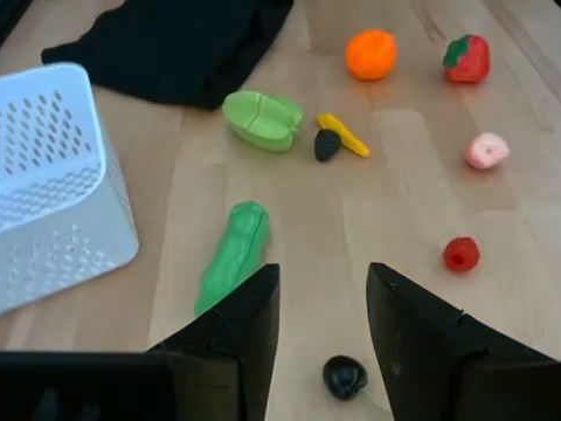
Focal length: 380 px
Would you say the small dark berry at (x=327, y=142) sits to the left of the claw? Format: JSON
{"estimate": false}
To reach the small dark berry at (x=327, y=142), does the black cloth at (x=172, y=52) need to go left or right, judging by the image? Format: JSON
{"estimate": "right"}
What 3D move in camera directions (left/right, up/down, forward/back) takes the cucumber at (x=234, y=263) to the position of the small dark berry at (x=327, y=142)? Report lengths in cm. Count left and up and forward as positive. Format: JSON
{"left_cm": -6.8, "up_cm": 9.4, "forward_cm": 8.1}
Which is true of the black cloth at (x=172, y=52) compared with the cucumber at (x=234, y=263): it is farther from the camera, or it is closer to the camera? Format: JSON
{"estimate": "farther"}
